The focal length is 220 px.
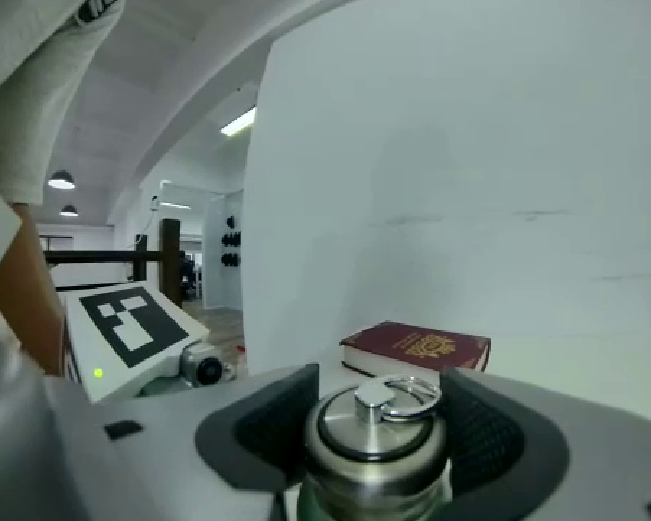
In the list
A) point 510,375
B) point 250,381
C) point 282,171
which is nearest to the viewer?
point 250,381

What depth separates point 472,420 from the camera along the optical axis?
64 millimetres

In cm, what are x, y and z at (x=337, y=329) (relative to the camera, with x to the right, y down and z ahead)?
(3.1, 21.2, 65.5)

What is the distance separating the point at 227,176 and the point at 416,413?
4965mm

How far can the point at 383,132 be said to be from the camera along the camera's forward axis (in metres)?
0.56

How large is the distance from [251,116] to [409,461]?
3508 mm

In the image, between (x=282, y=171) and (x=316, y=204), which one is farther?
(x=282, y=171)

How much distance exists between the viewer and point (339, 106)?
65.3cm

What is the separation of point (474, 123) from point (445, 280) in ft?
1.36

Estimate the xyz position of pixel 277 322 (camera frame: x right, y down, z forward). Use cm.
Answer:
(-18.1, 22.8, 81.0)

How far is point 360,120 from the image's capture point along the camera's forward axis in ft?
1.99

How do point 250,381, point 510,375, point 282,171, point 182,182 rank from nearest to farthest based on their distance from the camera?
1. point 250,381
2. point 510,375
3. point 282,171
4. point 182,182

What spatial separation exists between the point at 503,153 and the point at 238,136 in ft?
14.89

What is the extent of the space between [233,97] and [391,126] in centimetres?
332.1

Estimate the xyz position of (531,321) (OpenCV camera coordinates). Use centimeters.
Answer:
(45.6, 14.2, 34.4)

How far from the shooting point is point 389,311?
0.56m

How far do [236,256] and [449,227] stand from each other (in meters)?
4.22

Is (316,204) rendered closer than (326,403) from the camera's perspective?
No

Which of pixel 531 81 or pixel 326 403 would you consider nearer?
pixel 326 403

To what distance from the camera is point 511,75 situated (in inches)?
13.32

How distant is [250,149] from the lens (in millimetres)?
933

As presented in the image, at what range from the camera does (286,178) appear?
783 mm

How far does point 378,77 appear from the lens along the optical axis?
0.57 meters
